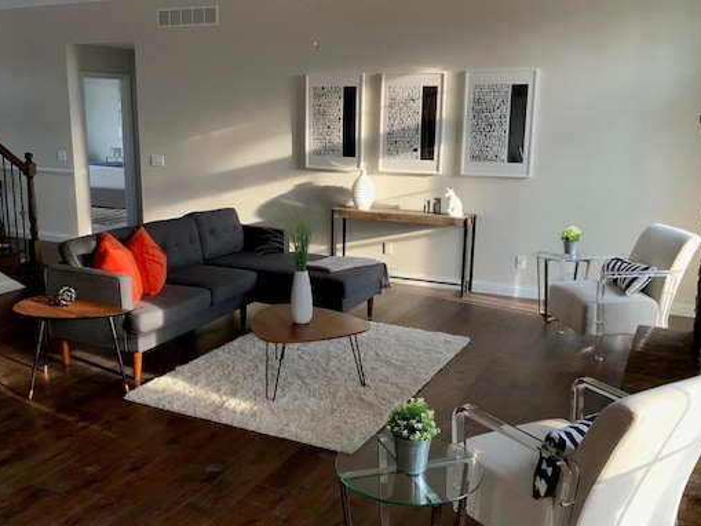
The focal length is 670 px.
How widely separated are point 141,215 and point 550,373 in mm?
6304

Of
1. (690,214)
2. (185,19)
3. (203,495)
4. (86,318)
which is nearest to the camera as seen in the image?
(203,495)

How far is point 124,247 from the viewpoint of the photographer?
4599 millimetres

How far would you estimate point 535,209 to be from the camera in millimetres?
6199

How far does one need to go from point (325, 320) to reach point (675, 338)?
197 cm

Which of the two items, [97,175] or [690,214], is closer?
[690,214]

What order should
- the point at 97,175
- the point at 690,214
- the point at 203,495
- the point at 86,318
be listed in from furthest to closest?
the point at 97,175 > the point at 690,214 > the point at 86,318 > the point at 203,495

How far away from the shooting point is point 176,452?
3341 millimetres

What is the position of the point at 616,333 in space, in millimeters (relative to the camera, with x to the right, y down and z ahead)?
(1799, 481, 4642)

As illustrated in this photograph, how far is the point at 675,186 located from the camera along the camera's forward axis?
225 inches

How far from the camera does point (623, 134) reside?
5.81 metres

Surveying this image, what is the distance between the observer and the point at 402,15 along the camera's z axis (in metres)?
6.33

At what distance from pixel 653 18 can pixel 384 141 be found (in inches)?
97.9

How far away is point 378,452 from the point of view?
7.81 ft

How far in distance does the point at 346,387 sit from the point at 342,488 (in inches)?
71.6

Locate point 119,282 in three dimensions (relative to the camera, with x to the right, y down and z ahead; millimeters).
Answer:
(-1416, 122, 4050)

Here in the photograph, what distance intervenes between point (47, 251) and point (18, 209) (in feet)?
3.51

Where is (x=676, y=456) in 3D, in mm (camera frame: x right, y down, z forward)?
(1040, 618, 2192)

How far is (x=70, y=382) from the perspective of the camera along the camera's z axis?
4.16m

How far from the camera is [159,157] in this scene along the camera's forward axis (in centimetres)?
779

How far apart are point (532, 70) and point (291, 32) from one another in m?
2.45

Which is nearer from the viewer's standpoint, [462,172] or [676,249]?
[676,249]

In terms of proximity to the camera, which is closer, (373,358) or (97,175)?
(373,358)
